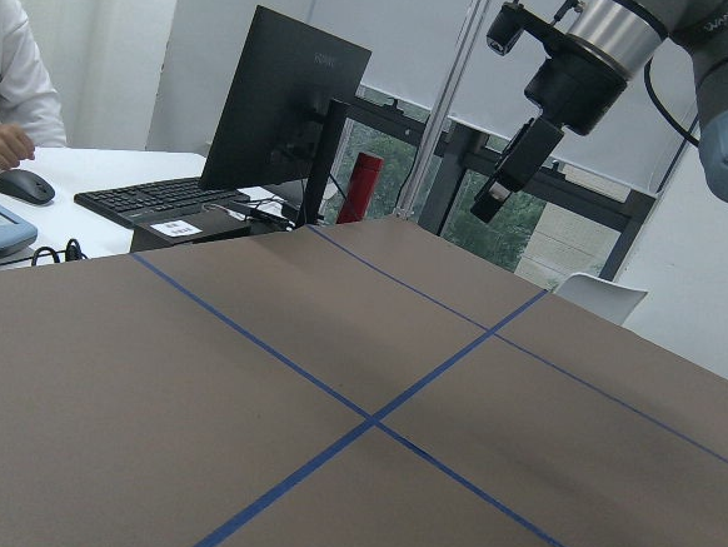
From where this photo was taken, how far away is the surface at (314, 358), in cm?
68.3 centimetres.
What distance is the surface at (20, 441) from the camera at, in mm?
426 millimetres.
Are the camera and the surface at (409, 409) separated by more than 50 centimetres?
Yes.
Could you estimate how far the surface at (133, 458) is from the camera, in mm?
450 millimetres.
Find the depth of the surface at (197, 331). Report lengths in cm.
65.1 centimetres.
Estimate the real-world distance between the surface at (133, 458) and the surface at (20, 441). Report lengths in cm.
8.1 centimetres.
